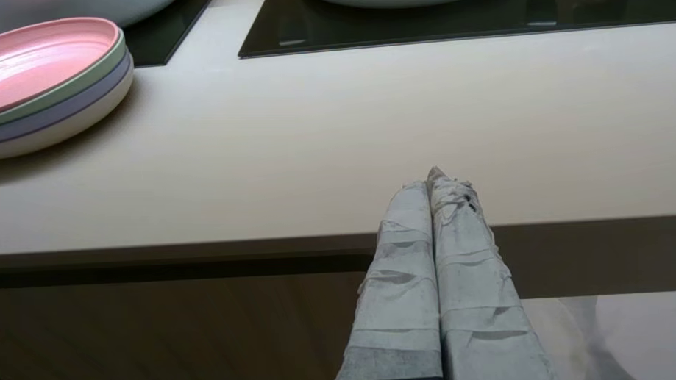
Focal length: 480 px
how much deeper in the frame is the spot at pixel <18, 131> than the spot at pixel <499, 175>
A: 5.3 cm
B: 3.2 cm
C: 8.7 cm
C
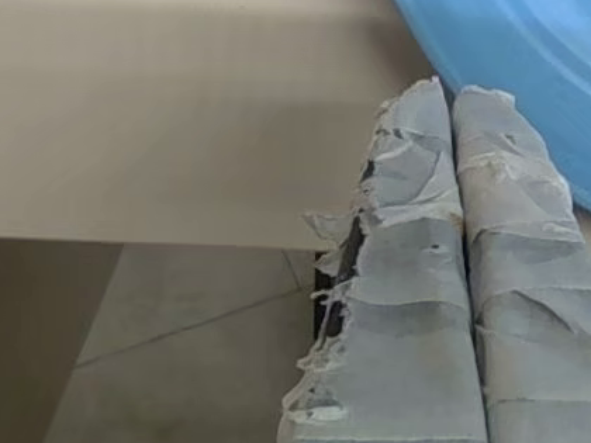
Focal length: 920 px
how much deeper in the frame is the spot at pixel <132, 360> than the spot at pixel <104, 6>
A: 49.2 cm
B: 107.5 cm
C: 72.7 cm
B
